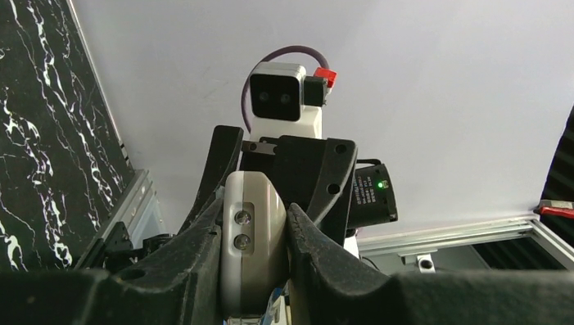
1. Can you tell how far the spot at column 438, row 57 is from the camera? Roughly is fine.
around 72cm
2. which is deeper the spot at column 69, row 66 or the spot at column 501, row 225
the spot at column 501, row 225
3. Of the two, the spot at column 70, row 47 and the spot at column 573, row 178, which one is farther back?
the spot at column 573, row 178
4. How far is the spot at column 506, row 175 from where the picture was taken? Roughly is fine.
around 88cm
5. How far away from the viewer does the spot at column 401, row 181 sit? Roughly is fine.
around 86cm
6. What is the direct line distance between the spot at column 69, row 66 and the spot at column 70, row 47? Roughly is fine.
around 4cm
